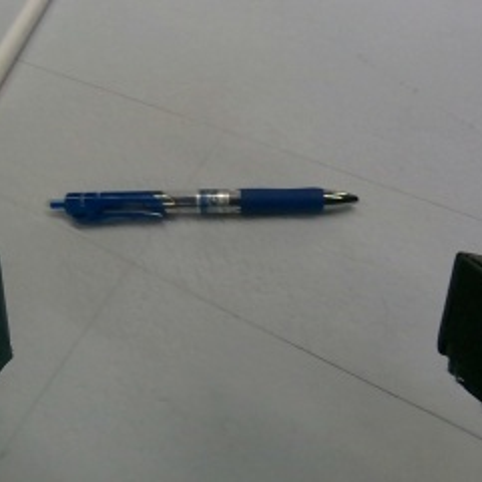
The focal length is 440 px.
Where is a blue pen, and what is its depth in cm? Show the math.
Position in the image: (205, 203)
Edges: (51, 208), (350, 203)
Span in the image = √((350 − 51)² + (208 − 203)²) = 299 px
Actual span ≈ 14.8 cm
Depth = focal length × actual span / span in the image = 440 × 14.8 / 299 = 21.8 cm
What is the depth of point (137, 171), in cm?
23.5
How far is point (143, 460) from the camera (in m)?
0.164
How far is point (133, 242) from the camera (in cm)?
21.3
